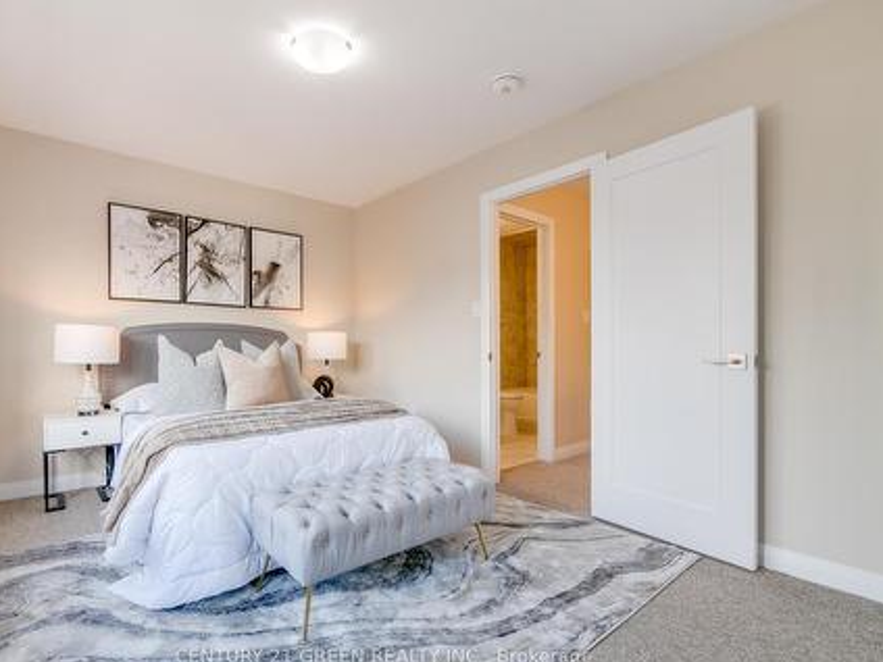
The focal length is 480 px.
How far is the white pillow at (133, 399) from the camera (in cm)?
328.5
